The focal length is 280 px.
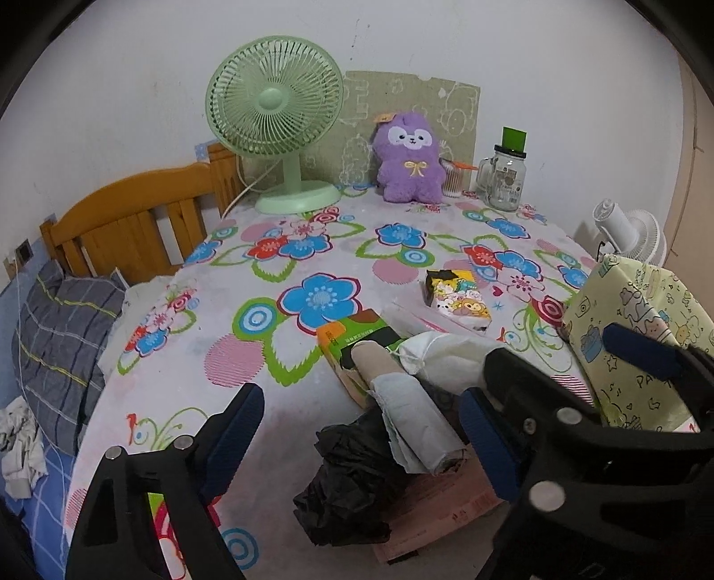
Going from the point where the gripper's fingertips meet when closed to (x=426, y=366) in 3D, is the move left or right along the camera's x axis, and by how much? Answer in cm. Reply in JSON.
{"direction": "right", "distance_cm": 3.7}

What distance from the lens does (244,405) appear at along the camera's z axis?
9.4cm

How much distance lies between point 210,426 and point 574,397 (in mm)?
115

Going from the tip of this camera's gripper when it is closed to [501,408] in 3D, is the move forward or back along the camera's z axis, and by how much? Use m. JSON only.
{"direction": "back", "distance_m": 0.041}

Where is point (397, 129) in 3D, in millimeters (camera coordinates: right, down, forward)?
(76, -366, 461)

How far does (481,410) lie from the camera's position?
0.282 feet

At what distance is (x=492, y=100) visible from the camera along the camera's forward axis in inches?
17.85

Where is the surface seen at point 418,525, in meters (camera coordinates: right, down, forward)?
(0.030, 0.108, 0.106)

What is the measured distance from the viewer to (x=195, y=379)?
194mm

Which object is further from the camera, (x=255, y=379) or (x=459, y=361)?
(x=255, y=379)

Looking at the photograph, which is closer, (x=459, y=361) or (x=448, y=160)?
(x=459, y=361)

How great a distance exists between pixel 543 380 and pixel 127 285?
97.0 cm

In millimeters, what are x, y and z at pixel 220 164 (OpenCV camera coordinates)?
(-315, -332, 498)

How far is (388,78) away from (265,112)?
327mm

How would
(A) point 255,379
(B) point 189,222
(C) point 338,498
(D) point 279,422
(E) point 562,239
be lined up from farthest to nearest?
(B) point 189,222, (E) point 562,239, (A) point 255,379, (D) point 279,422, (C) point 338,498

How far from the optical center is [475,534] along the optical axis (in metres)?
0.11

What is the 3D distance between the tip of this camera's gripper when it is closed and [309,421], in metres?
0.07

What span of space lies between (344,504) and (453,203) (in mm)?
555

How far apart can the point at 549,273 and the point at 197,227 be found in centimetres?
76.6

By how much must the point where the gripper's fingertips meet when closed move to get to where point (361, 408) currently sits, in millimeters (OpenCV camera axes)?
(1, 32, 52)

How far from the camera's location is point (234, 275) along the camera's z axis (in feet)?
1.01

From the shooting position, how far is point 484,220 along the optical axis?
453mm

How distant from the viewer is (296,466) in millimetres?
149

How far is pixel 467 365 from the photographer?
0.12 m

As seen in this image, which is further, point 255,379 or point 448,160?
point 448,160

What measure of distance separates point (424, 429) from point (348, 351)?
0.09 metres

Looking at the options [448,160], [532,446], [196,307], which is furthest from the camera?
[448,160]
